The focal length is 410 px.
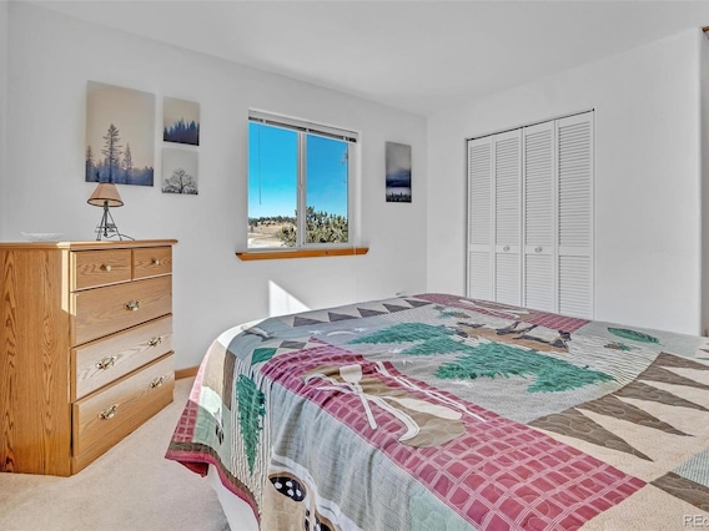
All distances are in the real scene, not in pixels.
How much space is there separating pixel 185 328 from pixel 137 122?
4.96 feet

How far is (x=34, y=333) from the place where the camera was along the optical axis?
1.98 meters

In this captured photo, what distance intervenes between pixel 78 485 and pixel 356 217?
3.10 meters

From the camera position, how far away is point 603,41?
296 cm

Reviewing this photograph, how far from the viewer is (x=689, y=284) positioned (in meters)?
2.79

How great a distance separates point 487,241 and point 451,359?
3.20 metres

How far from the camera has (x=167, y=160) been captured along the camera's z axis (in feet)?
9.91

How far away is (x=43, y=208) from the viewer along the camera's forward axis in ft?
8.48

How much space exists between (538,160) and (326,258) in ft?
7.20

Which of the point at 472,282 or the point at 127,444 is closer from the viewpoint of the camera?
the point at 127,444

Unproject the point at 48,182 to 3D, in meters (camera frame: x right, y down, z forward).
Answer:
(-1.91, -0.52, 2.60)

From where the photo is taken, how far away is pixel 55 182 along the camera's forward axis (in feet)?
8.60

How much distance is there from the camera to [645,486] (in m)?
0.62

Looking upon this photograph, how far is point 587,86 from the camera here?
335 cm

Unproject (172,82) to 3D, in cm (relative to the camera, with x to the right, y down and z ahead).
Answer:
(-134, -135, 305)

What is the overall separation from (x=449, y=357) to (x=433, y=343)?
160mm

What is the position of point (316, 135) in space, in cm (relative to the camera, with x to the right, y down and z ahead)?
(-37, -126, 395)

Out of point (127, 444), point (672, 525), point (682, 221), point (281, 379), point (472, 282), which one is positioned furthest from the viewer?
point (472, 282)

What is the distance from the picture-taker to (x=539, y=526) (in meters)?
0.56

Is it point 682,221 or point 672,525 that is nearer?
point 672,525

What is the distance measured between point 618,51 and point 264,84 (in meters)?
2.85

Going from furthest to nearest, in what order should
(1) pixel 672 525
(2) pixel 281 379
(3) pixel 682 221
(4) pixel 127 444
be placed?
(3) pixel 682 221
(4) pixel 127 444
(2) pixel 281 379
(1) pixel 672 525

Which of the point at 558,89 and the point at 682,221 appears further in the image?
the point at 558,89
